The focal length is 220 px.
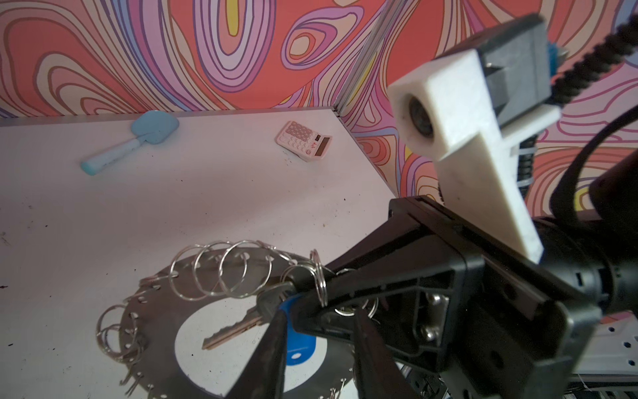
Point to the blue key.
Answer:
(234,328)

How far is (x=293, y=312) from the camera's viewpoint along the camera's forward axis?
0.11 meters

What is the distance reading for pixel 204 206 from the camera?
456 mm

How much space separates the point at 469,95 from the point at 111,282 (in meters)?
0.47

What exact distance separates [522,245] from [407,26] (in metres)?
0.77

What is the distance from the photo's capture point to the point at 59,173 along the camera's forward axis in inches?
14.97

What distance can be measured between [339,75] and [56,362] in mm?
888

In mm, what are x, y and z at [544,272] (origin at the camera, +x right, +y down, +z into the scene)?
(85, 27, 85)

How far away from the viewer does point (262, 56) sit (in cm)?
59.5

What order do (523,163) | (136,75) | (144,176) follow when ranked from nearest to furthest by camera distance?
(523,163) → (144,176) → (136,75)

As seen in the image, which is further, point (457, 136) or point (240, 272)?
point (240, 272)

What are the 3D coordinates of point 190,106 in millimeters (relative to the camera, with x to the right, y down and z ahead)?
(-343, -221, 586)

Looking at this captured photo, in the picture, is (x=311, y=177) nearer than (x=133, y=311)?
No

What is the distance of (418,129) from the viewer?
92 mm

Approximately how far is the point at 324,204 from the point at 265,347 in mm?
526

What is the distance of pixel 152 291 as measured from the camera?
10.8 cm

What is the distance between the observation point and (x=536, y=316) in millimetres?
82

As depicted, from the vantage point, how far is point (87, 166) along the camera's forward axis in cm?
37.7
